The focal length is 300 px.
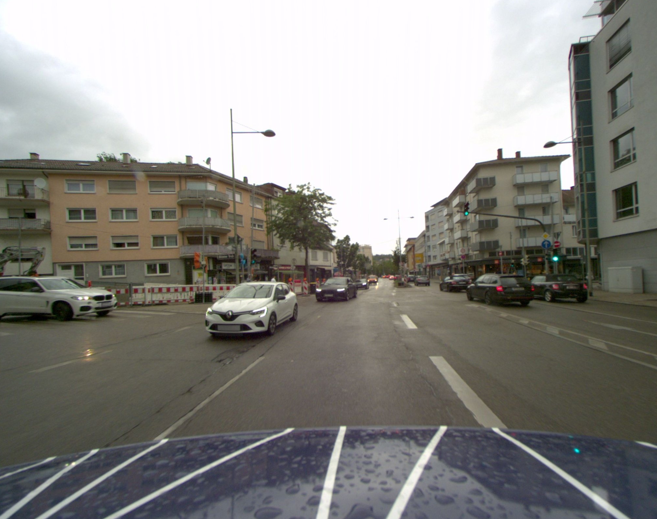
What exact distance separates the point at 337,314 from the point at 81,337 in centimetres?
842

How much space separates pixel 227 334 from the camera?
724 centimetres

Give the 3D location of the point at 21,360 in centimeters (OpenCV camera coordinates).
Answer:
(-664, 222, 671)

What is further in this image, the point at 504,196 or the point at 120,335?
the point at 504,196

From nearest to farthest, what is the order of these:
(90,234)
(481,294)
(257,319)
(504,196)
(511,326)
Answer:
(257,319) → (511,326) → (481,294) → (90,234) → (504,196)

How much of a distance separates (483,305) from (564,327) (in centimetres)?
550

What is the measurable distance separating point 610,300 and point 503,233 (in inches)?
1083

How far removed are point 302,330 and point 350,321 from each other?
210cm

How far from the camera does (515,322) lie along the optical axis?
8941 mm

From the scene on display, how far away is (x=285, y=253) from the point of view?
139 ft

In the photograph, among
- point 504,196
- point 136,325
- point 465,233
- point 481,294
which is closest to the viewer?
point 136,325

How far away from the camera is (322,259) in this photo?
5225 cm

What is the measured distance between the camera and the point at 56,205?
1182 inches

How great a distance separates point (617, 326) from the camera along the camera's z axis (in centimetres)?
790

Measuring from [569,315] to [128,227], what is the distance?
35401 mm

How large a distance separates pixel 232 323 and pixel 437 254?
76993mm

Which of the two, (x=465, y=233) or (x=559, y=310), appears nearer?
(x=559, y=310)

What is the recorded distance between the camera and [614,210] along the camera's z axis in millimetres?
17316

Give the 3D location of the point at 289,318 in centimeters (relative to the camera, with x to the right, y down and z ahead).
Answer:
(-122, 193, 968)

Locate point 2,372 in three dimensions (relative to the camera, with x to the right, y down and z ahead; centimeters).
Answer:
(-623, 219, 594)

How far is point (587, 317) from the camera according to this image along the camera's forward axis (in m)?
9.44

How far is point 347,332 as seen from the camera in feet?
27.6

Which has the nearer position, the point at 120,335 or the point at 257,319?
the point at 257,319
